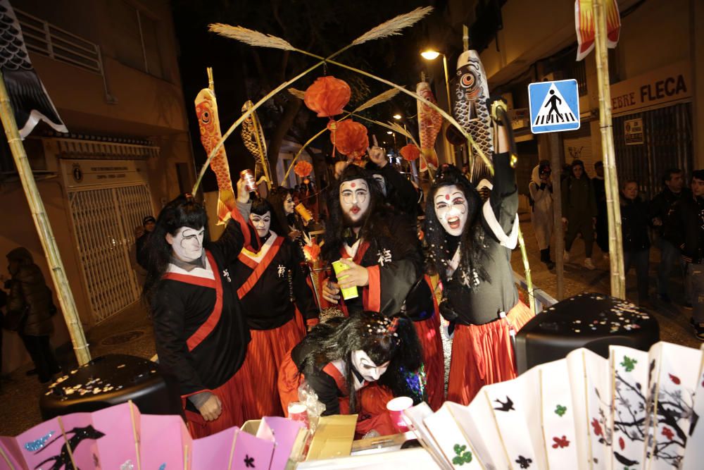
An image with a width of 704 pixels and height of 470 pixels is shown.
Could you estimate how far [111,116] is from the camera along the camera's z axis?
7809 millimetres

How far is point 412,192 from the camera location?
529cm

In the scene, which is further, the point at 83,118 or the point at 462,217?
the point at 83,118

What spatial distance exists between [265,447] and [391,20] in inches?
87.1

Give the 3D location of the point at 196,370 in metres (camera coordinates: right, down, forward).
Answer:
(-0.87, 0.75, 2.62)

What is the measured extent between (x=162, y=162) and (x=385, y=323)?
10263mm

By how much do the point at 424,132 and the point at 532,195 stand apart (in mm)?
3161

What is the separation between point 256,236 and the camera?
3.63m

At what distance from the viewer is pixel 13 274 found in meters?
5.38

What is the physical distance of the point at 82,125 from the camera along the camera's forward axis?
8047mm

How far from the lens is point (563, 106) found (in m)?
3.09

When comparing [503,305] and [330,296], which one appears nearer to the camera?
[503,305]

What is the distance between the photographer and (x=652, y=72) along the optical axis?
7422 mm

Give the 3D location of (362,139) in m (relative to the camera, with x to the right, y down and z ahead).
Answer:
(0.11, -1.03, 5.13)

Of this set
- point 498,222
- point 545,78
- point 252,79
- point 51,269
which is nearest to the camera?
point 51,269

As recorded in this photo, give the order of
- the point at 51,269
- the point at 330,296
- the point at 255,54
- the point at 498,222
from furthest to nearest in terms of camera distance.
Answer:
1. the point at 255,54
2. the point at 330,296
3. the point at 498,222
4. the point at 51,269

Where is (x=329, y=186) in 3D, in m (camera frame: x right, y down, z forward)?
(-0.18, -0.39, 3.74)

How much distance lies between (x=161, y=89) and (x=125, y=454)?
33.6 feet

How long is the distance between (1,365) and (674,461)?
23.3 ft

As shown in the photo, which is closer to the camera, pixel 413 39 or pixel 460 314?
pixel 460 314

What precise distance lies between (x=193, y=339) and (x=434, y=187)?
1586mm

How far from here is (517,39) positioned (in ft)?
33.5

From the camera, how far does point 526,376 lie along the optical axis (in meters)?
0.97
